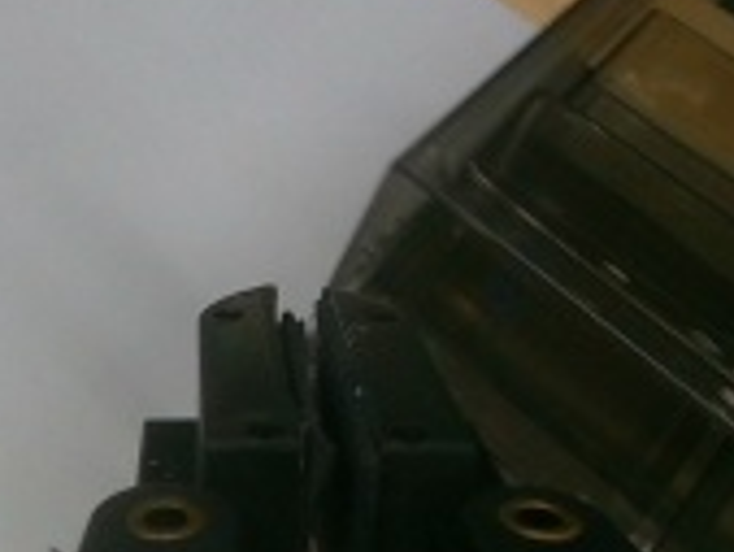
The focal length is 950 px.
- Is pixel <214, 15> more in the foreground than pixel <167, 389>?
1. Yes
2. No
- 2
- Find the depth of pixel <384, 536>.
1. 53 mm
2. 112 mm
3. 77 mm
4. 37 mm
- 3
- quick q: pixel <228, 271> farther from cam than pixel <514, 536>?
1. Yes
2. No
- 1
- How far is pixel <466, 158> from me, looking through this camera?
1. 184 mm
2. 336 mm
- 1
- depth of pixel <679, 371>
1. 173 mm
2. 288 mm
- 1
